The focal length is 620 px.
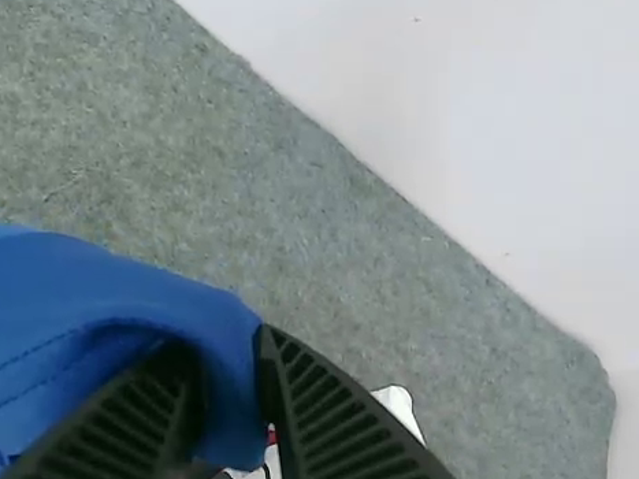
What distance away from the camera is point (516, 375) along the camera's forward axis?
1.911 feet

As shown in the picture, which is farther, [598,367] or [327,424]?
[598,367]

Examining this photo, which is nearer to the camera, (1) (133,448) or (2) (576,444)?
(1) (133,448)

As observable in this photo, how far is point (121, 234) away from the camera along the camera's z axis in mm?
388

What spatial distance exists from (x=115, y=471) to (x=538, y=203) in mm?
519

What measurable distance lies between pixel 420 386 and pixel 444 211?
0.572 ft

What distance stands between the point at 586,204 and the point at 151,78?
375 mm

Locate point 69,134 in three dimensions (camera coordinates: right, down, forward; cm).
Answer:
(-16.2, -6.8, 39.2)

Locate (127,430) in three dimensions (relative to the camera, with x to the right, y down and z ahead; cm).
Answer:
(-3.0, 3.0, 9.5)

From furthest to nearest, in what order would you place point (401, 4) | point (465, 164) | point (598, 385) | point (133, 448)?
point (598, 385)
point (465, 164)
point (401, 4)
point (133, 448)

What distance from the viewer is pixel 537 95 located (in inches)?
18.76

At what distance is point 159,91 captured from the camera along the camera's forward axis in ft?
1.485

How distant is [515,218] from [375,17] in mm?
229

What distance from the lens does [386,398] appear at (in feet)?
1.181

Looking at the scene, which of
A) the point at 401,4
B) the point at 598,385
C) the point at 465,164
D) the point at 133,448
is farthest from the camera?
the point at 598,385

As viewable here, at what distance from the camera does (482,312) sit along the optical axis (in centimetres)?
59.0

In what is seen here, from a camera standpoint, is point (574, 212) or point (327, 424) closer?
point (327, 424)

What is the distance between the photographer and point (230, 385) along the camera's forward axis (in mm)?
124

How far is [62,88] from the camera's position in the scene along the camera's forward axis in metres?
0.402

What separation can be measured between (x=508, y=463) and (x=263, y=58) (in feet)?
1.303

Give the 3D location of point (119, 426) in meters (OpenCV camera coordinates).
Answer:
(-0.031, 0.029, 0.095)

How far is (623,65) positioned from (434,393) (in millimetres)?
282

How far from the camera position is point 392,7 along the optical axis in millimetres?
456
